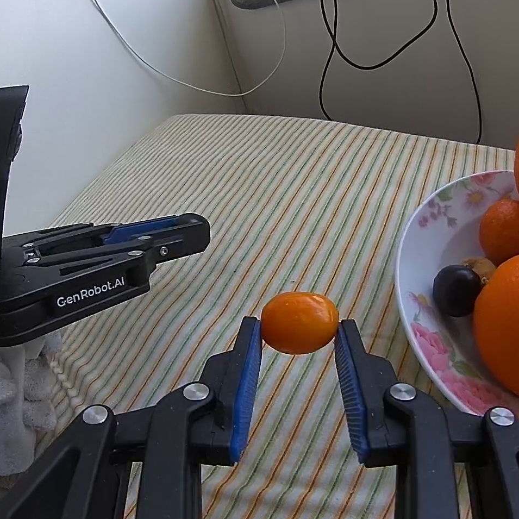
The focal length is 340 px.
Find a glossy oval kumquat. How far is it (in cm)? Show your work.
Pixel: (299, 323)
Endpoints: (261, 323), (339, 323)
Size in pixels = 339 - 261 = 78 px
Actual size ≈ 2.7 cm
Depth = focal length × actual size / size in pixels = 340 × 2.7 / 78 = 11.8 cm
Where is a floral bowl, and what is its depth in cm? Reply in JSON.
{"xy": [423, 222], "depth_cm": 18.2}
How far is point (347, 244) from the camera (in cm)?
22.2
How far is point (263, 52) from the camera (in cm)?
50.0
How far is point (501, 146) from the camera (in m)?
0.423
